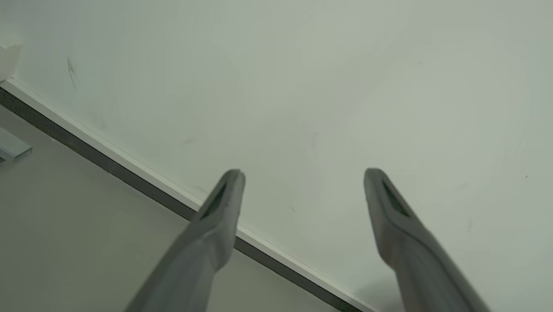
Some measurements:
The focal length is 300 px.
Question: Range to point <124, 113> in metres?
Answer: Approx. 0.630 metres.

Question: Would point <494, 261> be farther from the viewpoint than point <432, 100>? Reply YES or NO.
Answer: YES.

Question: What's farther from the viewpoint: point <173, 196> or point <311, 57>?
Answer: Point <173, 196>.

